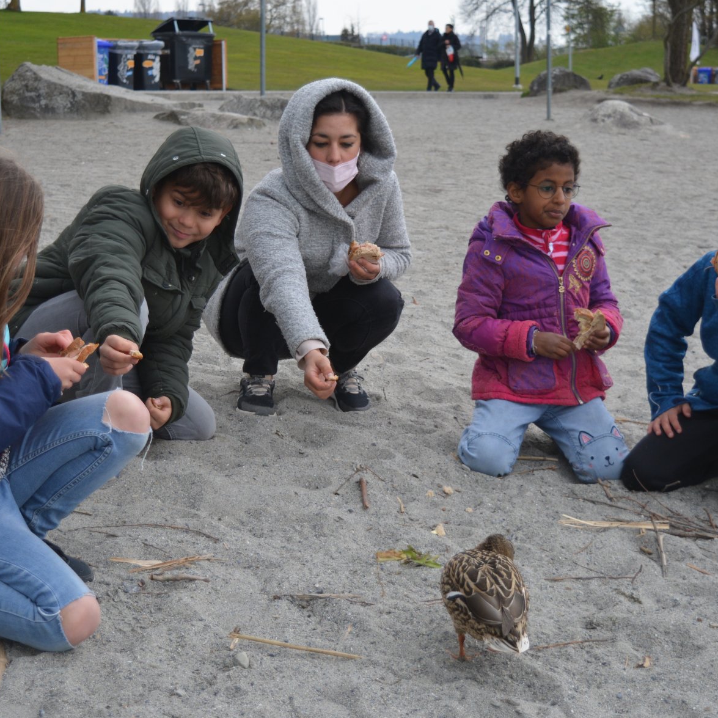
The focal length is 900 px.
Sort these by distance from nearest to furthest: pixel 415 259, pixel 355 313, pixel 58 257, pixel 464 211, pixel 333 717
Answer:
pixel 333 717
pixel 58 257
pixel 355 313
pixel 415 259
pixel 464 211

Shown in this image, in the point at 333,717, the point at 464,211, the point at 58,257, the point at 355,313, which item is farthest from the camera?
the point at 464,211

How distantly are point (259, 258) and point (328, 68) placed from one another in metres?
29.7

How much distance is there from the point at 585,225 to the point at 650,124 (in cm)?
1249

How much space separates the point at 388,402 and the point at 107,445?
6.35ft

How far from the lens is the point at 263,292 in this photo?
3.53 meters

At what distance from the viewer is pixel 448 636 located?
243 cm

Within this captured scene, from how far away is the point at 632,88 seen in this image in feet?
74.6

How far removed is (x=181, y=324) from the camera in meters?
3.37

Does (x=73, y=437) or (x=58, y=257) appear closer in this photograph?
(x=73, y=437)

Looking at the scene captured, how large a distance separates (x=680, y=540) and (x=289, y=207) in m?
1.97

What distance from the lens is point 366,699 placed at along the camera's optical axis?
6.98 ft

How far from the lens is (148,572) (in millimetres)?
2562

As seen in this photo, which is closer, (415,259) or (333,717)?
(333,717)

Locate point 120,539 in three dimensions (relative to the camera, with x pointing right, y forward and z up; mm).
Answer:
(-718, 2730, -542)

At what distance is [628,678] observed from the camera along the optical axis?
2285 millimetres

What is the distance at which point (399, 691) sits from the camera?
2.18 m

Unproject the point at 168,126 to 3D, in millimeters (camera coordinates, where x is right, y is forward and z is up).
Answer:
(-2730, 12969, 3336)

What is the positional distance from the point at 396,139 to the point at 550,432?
10.5 metres

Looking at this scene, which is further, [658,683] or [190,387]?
[190,387]

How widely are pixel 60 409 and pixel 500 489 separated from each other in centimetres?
166

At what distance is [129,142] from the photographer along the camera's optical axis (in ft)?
38.3

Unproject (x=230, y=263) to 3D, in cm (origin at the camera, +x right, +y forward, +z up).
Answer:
(-49, 346, 37)
